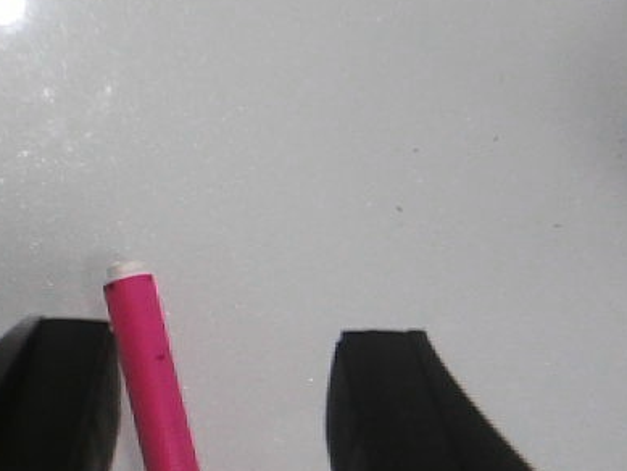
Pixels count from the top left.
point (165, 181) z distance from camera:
26.0 centimeters
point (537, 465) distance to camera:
26.6 centimeters
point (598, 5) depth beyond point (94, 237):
5.0 centimeters
